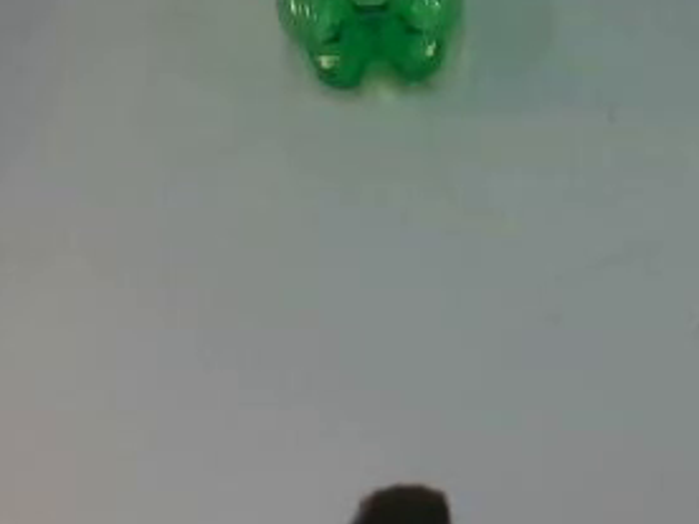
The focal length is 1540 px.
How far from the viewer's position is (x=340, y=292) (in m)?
0.473

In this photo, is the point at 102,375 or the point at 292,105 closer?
the point at 102,375

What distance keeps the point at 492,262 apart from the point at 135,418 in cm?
11.5

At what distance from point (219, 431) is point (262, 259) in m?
0.061

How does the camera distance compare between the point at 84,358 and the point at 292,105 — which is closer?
the point at 84,358

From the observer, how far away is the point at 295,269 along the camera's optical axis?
480 millimetres

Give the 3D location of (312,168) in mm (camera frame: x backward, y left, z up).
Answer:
(-504, 12, 30)

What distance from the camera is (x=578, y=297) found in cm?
46.2

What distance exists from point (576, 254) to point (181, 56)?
160mm

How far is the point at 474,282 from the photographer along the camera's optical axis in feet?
1.541

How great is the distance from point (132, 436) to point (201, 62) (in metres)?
0.147

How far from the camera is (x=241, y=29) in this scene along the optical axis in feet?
1.791

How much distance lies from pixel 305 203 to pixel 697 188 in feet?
0.411

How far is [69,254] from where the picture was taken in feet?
1.617

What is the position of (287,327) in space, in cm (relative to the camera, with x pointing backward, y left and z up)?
(-46.8, 1.8, -2.0)

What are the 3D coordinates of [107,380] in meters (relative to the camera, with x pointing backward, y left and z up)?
(-0.463, 0.069, -0.034)

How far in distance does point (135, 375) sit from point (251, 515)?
0.195 feet

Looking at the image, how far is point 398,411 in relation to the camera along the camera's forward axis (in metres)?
0.446

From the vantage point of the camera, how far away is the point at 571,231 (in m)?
0.478

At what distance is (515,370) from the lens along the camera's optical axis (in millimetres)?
449
